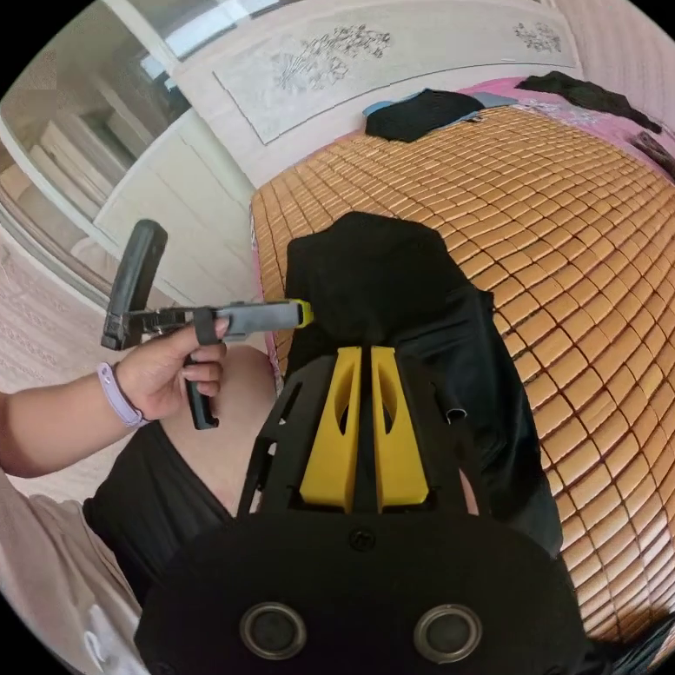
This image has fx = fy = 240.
distance between the surface at [520, 197] and the surface at [537, 221] (centimeters) = 7.5
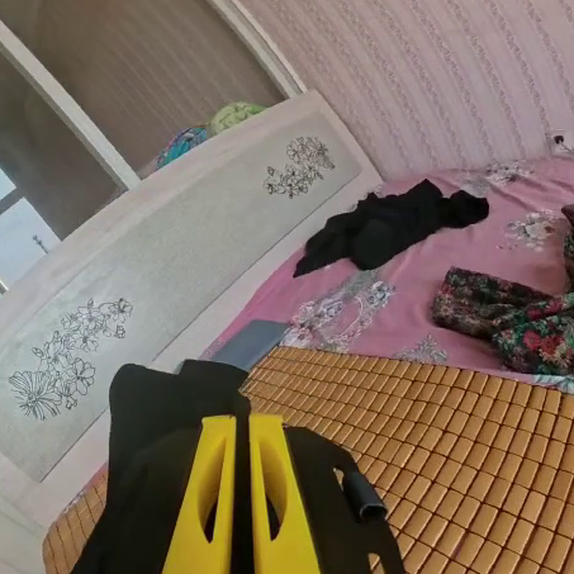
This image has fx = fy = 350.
distance between the surface at [15, 504] and the surface at [308, 128] (centimeters) = 162.1
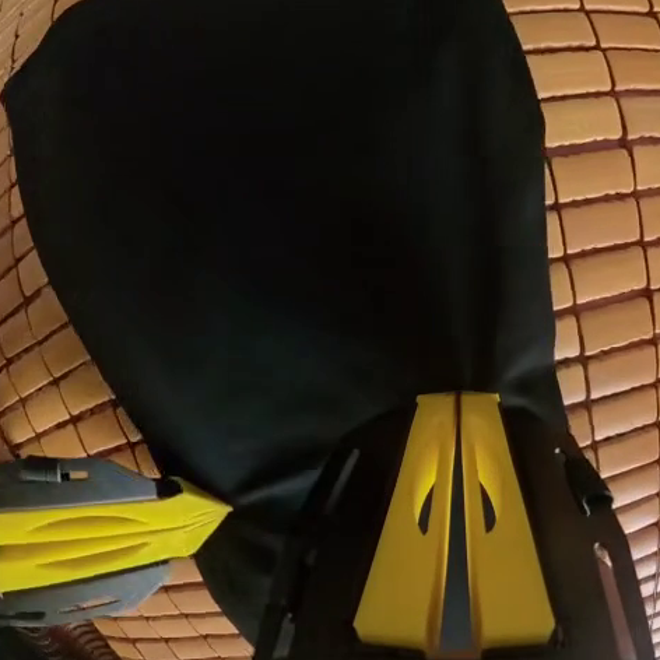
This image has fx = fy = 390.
distance between the surface at [250, 73] and the surface at [529, 127] (centimeters) = 11.1
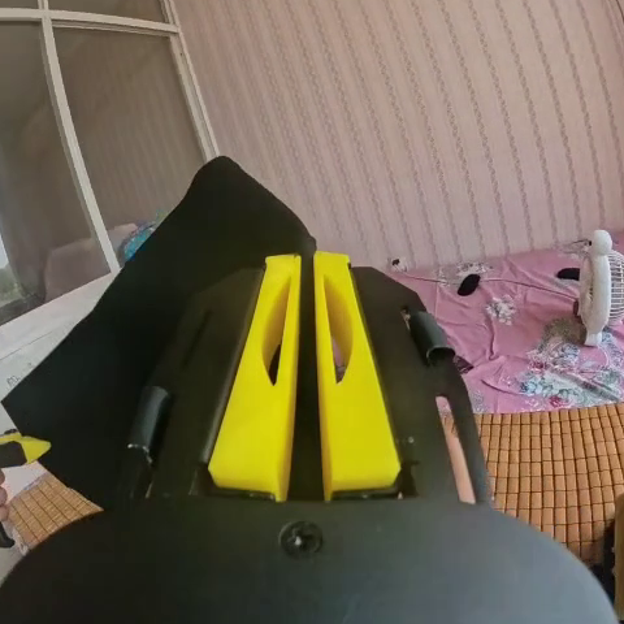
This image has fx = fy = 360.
distance between the surface at [232, 4] and the surface at [64, 55] (centimeters) = 99.8
